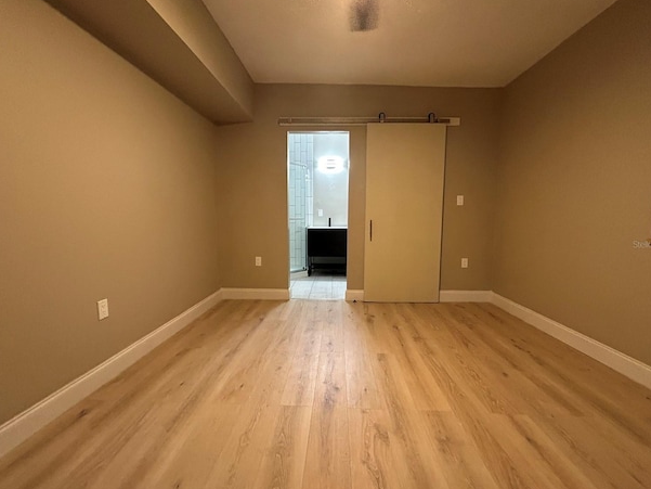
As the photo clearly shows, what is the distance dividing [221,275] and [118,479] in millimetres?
2375

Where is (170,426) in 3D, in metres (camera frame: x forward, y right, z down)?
(1.30, -0.73, 0.86)

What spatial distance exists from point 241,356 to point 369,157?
2390 millimetres

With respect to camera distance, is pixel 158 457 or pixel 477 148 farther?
pixel 477 148

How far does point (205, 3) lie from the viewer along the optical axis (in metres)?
1.85

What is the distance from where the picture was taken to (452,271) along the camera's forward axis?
3.24 m

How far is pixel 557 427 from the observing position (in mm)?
1297

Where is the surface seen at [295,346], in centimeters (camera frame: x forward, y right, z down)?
(212, -23, 79)

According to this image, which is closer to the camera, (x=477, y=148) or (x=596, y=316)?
(x=596, y=316)

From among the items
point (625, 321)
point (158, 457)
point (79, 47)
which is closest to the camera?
point (158, 457)

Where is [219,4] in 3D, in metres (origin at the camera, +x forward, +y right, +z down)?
(1.86, -0.72, -1.63)

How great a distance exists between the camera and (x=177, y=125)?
7.71 ft

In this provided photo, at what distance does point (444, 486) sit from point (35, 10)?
8.45ft

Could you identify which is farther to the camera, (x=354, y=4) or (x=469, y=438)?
(x=354, y=4)

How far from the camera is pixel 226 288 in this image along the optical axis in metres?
3.31

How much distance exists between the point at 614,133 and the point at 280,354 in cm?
274

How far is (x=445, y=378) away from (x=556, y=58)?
2.76 m

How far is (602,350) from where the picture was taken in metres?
1.88

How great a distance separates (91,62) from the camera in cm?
148

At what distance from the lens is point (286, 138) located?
3.13m

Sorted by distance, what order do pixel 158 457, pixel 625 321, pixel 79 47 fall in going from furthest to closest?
1. pixel 625 321
2. pixel 79 47
3. pixel 158 457

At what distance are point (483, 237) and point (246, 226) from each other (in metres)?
2.81

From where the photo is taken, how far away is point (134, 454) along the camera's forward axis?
1.14 m
